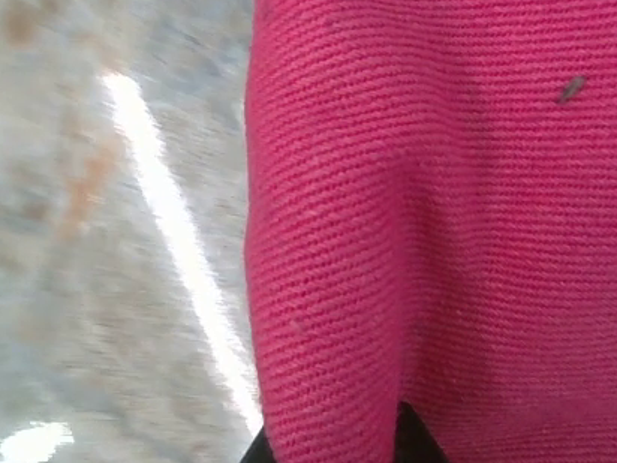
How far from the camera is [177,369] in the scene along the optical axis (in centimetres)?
14.4

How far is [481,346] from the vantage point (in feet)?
0.33

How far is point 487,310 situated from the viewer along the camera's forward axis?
0.10 meters

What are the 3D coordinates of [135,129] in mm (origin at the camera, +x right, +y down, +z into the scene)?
(-41, -24, 140)

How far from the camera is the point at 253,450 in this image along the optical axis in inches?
3.00

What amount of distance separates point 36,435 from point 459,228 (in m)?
0.12

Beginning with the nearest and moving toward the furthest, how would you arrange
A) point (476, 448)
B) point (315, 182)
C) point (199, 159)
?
1. point (315, 182)
2. point (476, 448)
3. point (199, 159)

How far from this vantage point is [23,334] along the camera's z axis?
153 millimetres

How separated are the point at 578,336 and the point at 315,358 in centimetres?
4.8

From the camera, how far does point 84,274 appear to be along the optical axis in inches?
5.79

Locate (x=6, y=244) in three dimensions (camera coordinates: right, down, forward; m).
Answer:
(-0.077, 0.003, 0.152)

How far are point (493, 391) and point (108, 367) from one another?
0.10 meters

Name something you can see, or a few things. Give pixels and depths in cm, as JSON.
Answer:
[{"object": "pants", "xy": [503, 161], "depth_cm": 9.6}]

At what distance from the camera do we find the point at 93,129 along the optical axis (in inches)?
5.60

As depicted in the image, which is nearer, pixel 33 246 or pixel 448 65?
pixel 448 65

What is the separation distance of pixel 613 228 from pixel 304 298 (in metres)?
0.05

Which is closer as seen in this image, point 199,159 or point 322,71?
point 322,71

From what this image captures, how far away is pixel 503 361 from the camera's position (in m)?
0.10
